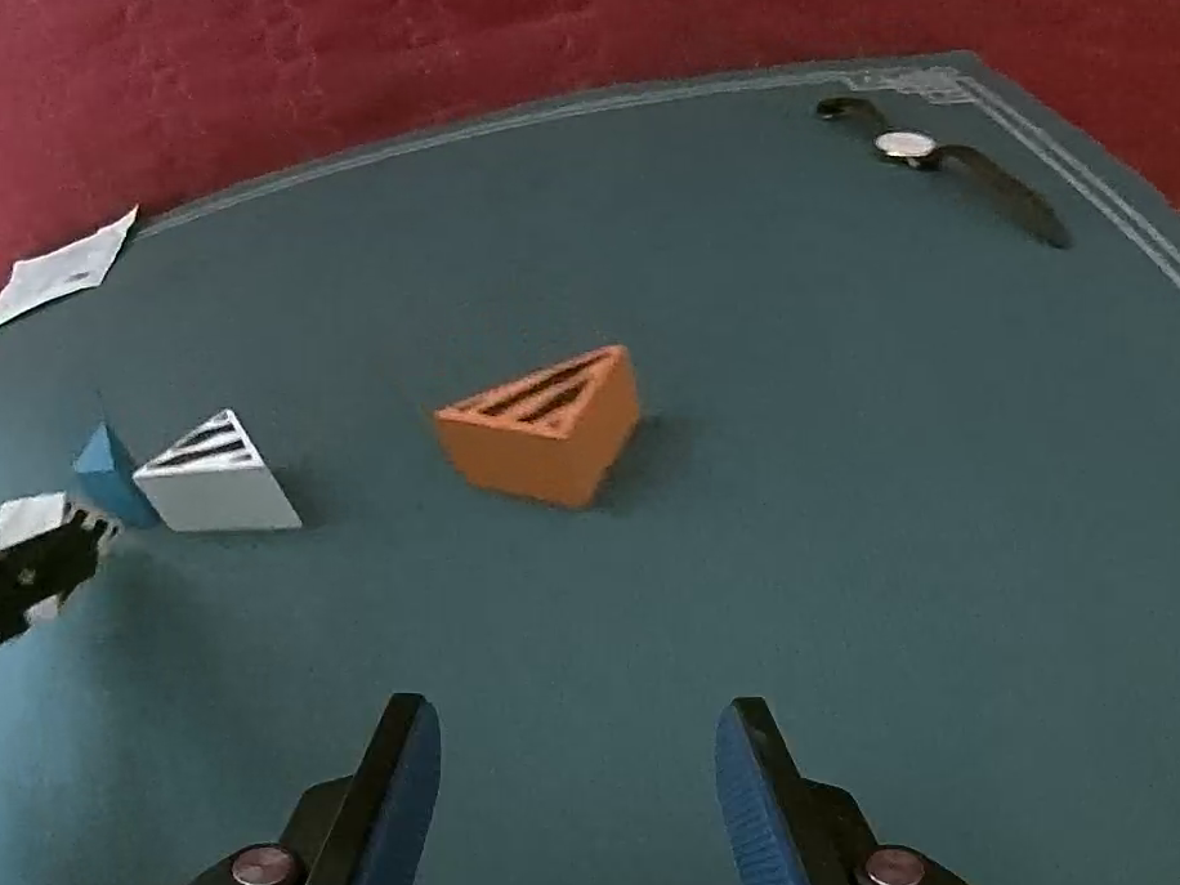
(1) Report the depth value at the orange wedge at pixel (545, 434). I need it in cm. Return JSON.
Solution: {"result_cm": 20.7}
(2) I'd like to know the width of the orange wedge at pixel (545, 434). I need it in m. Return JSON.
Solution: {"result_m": 0.039}
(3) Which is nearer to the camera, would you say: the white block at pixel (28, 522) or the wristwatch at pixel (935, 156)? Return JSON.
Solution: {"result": "white block"}
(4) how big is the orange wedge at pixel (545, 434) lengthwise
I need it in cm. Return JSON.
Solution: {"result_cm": 5.6}
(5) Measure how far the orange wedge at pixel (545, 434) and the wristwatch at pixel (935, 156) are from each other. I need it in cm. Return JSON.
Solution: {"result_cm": 26.1}
